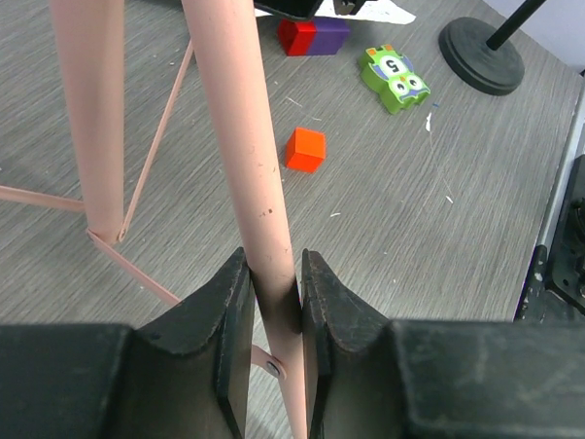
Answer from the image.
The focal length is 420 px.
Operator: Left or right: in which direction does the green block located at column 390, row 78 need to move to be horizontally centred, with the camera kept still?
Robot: Left
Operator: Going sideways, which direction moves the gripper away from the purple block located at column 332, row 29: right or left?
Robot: Left
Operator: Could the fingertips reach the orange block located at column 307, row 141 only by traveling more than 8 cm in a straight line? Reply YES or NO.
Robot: YES
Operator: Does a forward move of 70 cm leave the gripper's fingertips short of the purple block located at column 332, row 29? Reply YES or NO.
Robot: NO
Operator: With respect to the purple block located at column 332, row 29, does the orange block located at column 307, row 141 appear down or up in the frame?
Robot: Down
